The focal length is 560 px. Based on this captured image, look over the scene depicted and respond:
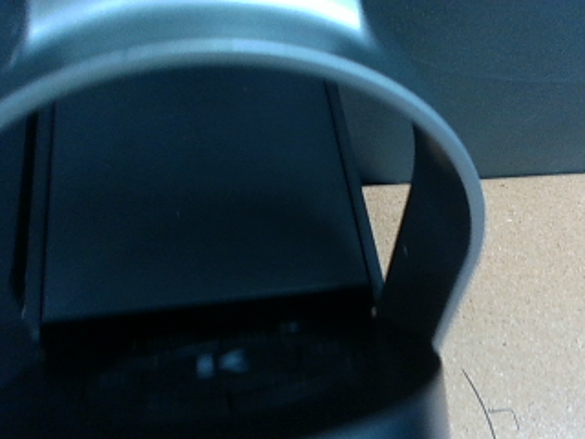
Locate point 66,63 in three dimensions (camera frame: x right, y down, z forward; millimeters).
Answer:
(-33, -22, 80)

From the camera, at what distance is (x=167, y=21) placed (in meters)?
0.082

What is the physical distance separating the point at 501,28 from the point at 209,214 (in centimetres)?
26.7

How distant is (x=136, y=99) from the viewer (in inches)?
8.74

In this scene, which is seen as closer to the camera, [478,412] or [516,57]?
[516,57]

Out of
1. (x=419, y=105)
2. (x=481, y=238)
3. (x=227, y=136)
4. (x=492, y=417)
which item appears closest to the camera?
(x=419, y=105)

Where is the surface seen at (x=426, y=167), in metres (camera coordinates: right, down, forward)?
(0.030, -0.012, 0.135)

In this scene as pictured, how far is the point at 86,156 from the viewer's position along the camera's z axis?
0.207 m

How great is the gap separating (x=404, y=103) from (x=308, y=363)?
0.070 m

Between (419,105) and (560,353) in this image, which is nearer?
(419,105)

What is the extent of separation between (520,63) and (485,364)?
26.3 centimetres

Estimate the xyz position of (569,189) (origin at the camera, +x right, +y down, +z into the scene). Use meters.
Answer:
(0.289, -0.032, 0.609)

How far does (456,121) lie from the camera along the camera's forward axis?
1.555 feet

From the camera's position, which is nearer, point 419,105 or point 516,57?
point 419,105

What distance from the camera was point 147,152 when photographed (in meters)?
0.211

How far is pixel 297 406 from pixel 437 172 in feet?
0.196

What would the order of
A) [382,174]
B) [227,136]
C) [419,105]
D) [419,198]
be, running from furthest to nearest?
[382,174], [227,136], [419,198], [419,105]

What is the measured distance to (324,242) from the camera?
0.203 metres

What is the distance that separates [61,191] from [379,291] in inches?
4.65

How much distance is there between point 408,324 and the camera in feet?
0.532

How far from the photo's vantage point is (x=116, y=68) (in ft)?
0.261

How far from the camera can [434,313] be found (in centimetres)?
14.8
